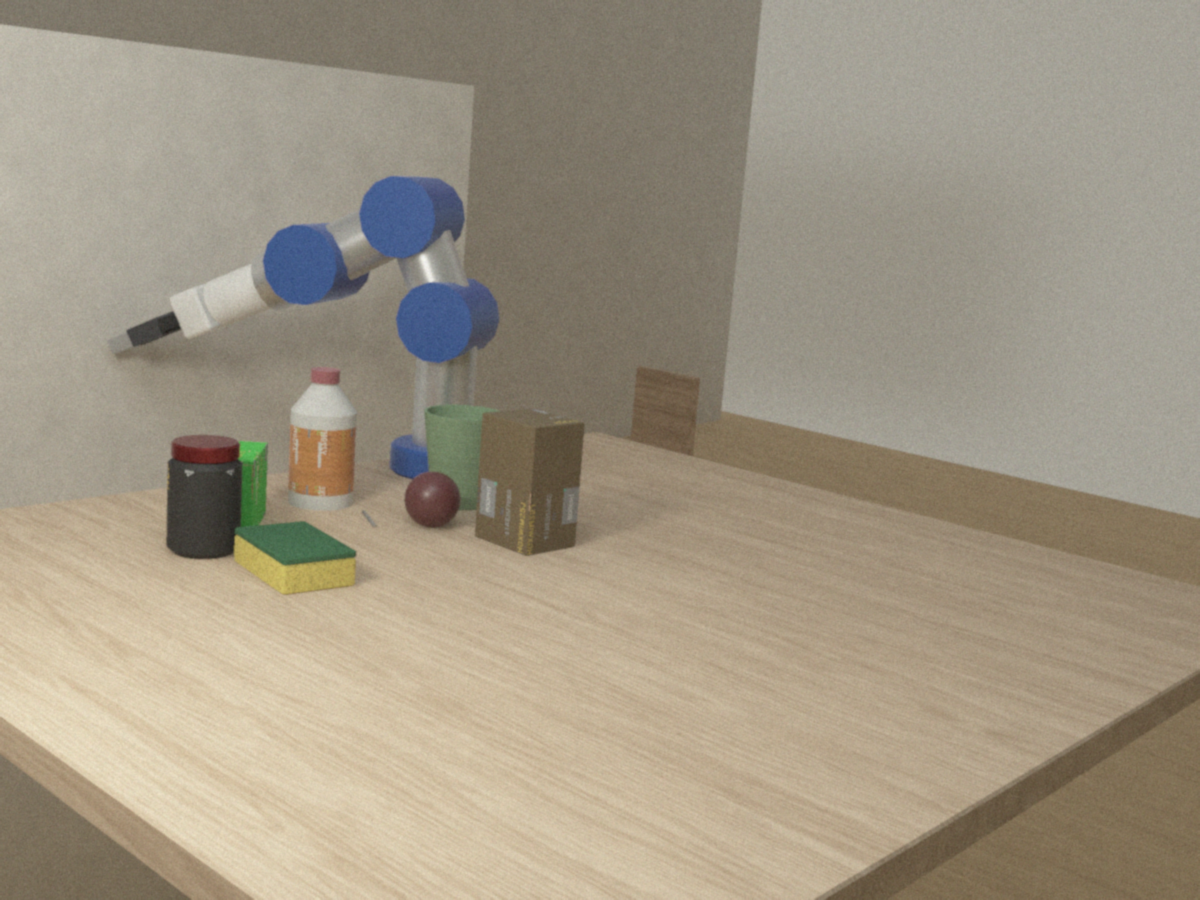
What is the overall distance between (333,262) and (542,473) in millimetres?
414

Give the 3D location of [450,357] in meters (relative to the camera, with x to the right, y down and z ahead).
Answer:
(-0.168, -0.104, 1.545)

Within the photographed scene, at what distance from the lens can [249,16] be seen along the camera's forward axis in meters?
4.024

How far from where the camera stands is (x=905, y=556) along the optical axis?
142.2 cm

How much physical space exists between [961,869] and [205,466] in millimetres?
1678

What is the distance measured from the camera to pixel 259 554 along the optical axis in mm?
1172

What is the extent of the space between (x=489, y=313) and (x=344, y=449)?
10.81 inches

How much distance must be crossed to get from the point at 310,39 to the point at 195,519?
332.7 centimetres

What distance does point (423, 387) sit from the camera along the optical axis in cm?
157.9

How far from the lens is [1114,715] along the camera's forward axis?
1.026 metres

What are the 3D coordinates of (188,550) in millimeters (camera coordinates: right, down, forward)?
(-363, 89, 1212)

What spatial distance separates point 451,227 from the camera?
5.179ft

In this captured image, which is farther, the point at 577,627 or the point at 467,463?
the point at 467,463

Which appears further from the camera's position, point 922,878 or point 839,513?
point 922,878

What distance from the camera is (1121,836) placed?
2545 millimetres

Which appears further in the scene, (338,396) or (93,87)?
(93,87)

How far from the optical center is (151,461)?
179.0 centimetres

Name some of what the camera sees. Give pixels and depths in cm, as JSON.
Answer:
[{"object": "ball", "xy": [432, 499], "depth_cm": 135.3}, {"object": "jar", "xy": [203, 496], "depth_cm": 120.2}]
